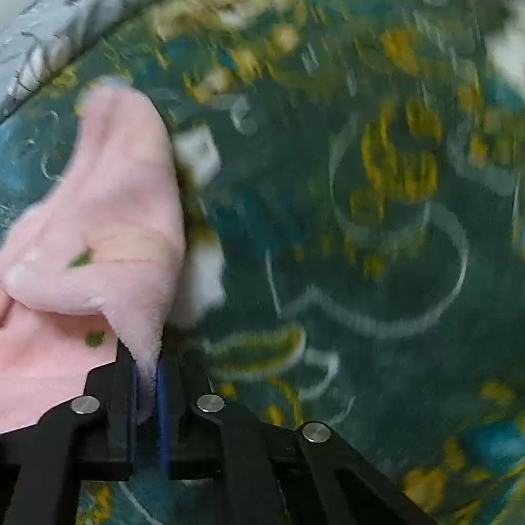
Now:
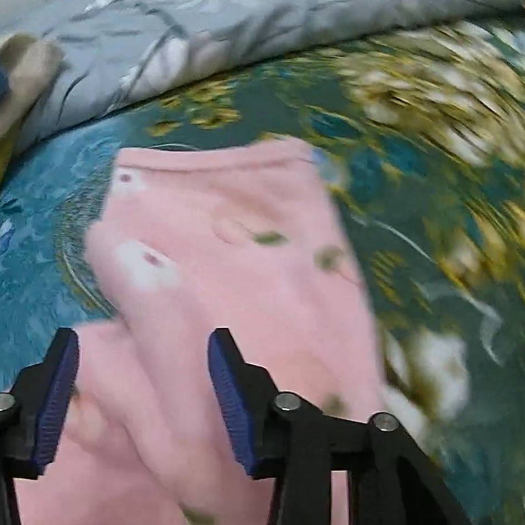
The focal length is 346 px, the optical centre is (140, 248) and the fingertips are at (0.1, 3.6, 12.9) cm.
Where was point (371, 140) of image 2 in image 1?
[155, 50]
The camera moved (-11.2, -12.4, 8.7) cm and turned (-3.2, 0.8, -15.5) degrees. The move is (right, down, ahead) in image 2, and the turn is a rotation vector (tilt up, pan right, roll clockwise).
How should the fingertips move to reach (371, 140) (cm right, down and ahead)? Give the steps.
Match in image 1: (155, 50)
Lens distortion: too large to triangulate
Depth by eye ≈ 21.5 cm
Right of the camera ≈ 17.9 cm
Down from the camera ≈ -8.4 cm
From the fingertips = (right, down, depth) − fingertips = (17.9, -8.4, 21.5) − (0.1, 3.6, 12.9) = (17.8, -12.0, 8.6) cm
Would the fingertips close on that exact spot? no
